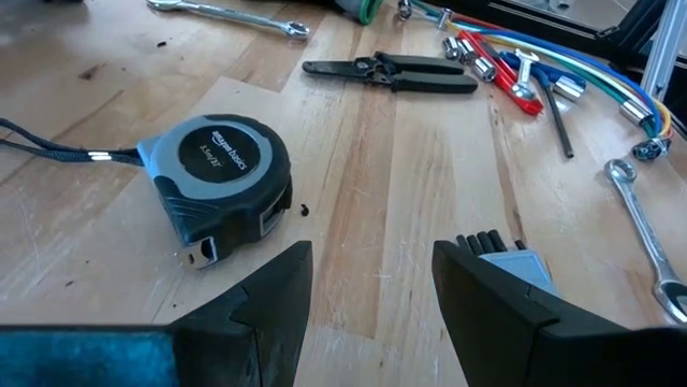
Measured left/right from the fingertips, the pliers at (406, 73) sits 4.1 cm to the right.
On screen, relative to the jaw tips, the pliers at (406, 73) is higher.
